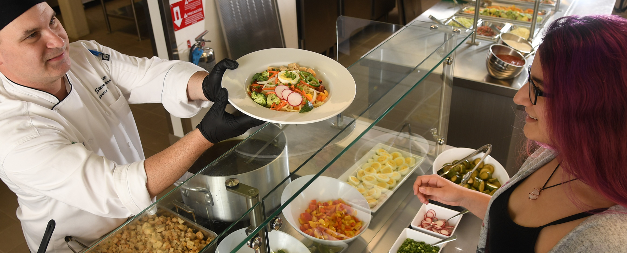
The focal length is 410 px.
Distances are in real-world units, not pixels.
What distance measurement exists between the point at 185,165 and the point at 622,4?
5.09 meters

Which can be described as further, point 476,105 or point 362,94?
point 476,105

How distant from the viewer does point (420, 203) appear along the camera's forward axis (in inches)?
66.4

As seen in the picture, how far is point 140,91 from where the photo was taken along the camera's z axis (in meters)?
1.75

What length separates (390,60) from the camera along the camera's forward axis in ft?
4.80

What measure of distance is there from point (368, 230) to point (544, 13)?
347 centimetres

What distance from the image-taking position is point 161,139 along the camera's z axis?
3.92 m

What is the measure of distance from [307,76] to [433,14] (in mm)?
3232

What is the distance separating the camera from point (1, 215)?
10.1ft

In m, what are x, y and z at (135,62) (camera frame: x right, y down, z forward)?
(-0.75, -0.27, 1.72)

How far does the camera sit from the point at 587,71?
35.9 inches

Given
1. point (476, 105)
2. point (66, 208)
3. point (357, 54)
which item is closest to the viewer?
point (66, 208)

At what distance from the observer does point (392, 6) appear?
22.1ft

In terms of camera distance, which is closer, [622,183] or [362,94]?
[622,183]

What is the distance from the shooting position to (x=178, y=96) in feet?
5.37

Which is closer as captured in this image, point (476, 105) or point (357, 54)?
point (476, 105)

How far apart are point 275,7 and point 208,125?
10.1 ft

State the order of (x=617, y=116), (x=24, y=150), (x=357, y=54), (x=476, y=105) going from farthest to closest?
(x=357, y=54), (x=476, y=105), (x=24, y=150), (x=617, y=116)

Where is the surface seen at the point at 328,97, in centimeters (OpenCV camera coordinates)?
(5, -9, 127)

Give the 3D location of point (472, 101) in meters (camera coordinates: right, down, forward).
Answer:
(1.15, -0.18, 2.94)

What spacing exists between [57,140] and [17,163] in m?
0.12

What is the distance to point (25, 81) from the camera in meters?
1.32

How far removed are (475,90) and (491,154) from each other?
1.85 ft
